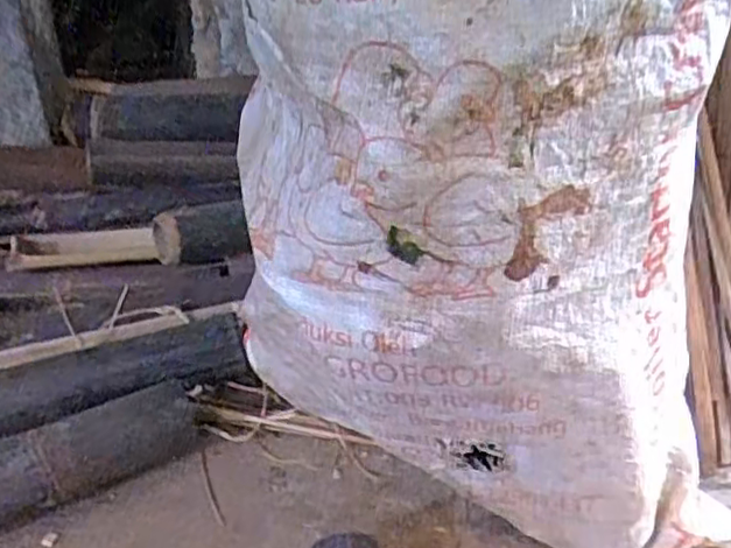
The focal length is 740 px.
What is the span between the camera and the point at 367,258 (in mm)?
484

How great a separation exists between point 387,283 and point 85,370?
46.8 centimetres

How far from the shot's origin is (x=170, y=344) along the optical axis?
810 mm

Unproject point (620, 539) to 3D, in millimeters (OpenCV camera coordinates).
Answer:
(215, 223, 629)

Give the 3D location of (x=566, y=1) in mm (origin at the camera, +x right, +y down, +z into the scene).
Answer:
(111, -151, 414)

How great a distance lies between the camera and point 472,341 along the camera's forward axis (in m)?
0.496

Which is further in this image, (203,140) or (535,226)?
(203,140)

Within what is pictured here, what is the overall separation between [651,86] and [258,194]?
11.30 inches

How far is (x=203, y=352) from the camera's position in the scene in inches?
32.32

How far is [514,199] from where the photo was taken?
0.455 metres

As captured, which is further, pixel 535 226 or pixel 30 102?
pixel 30 102

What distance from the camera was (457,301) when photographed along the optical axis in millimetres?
485

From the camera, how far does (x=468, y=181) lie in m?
0.445

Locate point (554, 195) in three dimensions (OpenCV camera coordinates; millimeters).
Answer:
(117, -49, 464)

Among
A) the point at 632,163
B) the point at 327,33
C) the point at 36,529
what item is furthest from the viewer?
the point at 36,529

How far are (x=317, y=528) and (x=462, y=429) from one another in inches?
7.99

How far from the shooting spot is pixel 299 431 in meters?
0.801

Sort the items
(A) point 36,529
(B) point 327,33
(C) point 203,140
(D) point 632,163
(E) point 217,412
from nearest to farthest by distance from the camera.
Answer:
(B) point 327,33 < (D) point 632,163 < (A) point 36,529 < (E) point 217,412 < (C) point 203,140

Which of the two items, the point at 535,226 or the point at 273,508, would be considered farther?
the point at 273,508

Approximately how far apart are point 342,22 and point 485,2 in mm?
83

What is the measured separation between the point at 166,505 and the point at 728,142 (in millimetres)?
710

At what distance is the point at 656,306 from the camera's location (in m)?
0.569

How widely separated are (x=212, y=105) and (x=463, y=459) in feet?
2.459
